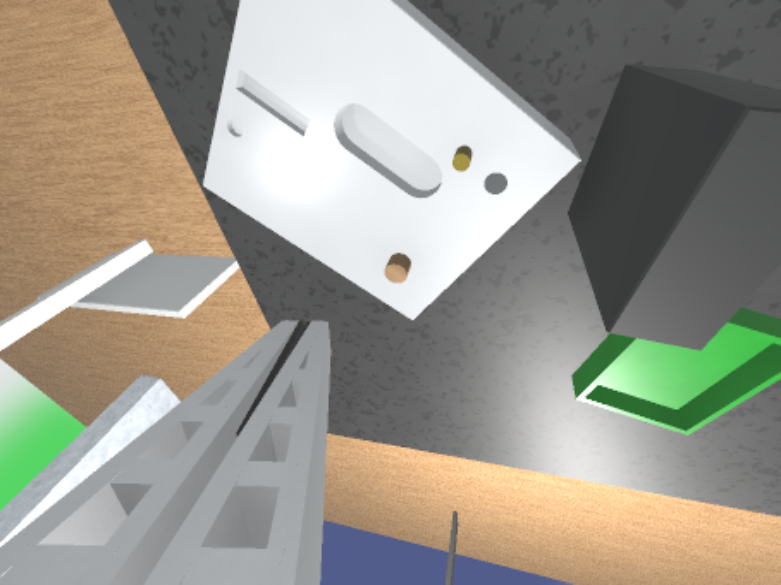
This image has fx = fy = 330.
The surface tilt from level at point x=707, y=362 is 0°.
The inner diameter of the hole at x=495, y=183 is 1.3 cm.
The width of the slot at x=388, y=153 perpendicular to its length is 2.7 cm.
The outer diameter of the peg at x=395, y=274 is 1.6 cm.
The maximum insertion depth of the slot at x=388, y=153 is 1.2 cm.
